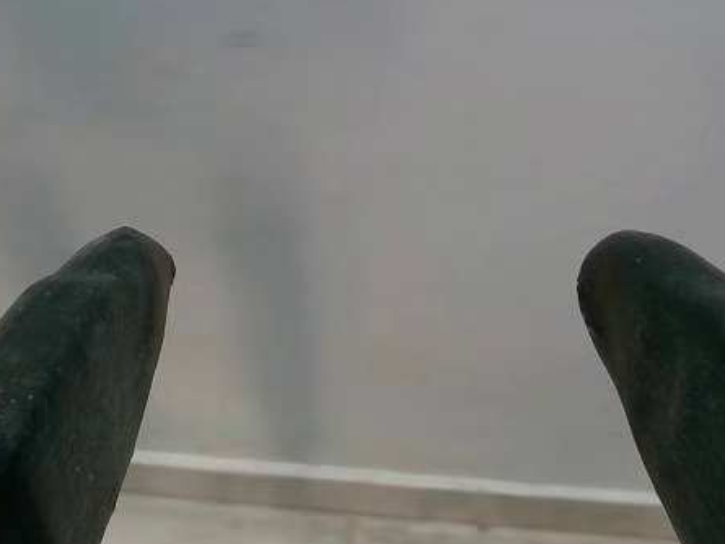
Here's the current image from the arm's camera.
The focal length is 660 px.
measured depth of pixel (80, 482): 69 millimeters
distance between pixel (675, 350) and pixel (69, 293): 70 millimeters
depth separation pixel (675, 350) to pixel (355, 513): 875 millimeters
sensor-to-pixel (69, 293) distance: 73 millimeters
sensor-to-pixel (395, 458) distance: 895 millimeters
